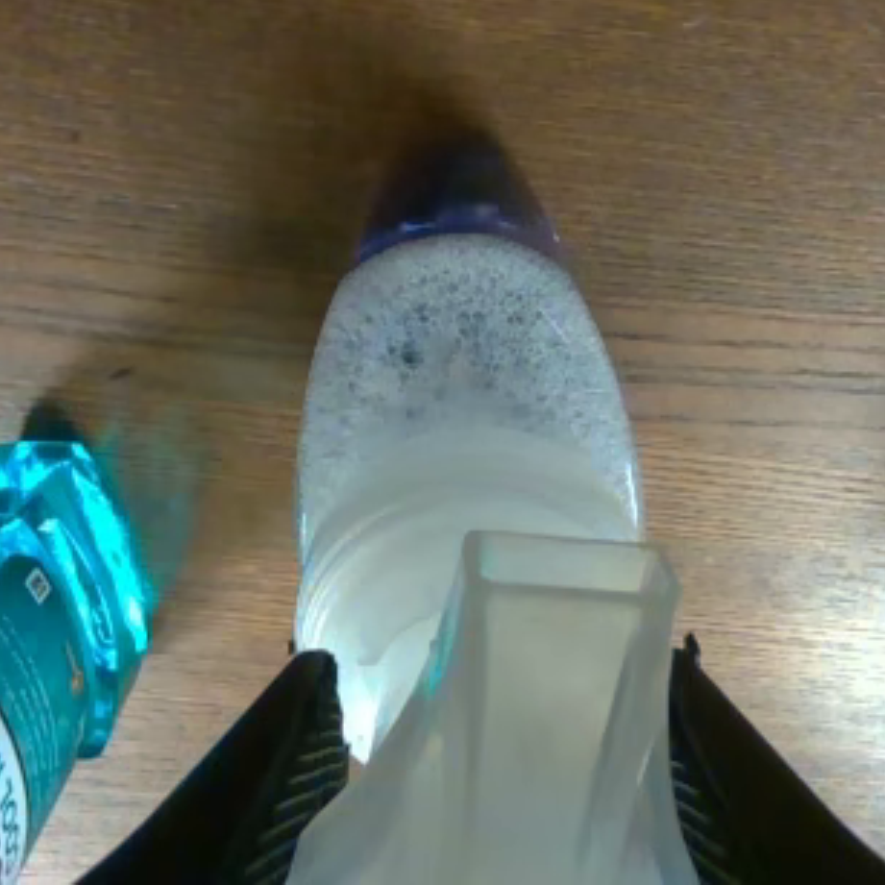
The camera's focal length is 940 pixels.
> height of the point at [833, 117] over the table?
It's 0.00 meters up.
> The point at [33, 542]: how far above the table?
Its height is 0.04 meters.
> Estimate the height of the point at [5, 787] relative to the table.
Its height is 0.08 meters.
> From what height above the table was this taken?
It's 0.21 meters up.
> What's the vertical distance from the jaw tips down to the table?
I'd estimate 0.13 meters.
